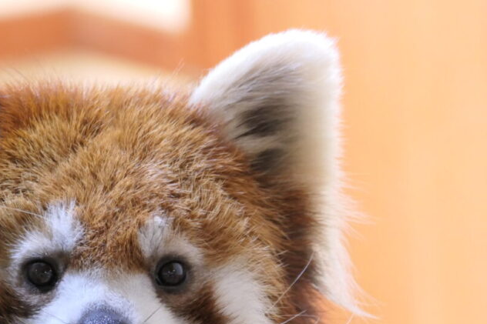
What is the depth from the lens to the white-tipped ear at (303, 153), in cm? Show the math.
Edge pixels: (203, 80), (362, 313)
Actual size across the view ≈ 10.8 cm
Size in the image = √((362 − 203)² + (313 − 80)²) = 282 px
Focal length ≈ 4500 px
Depth = focal length × actual size / size in the image = 4500 × 10.8 / 282 = 172.3 cm
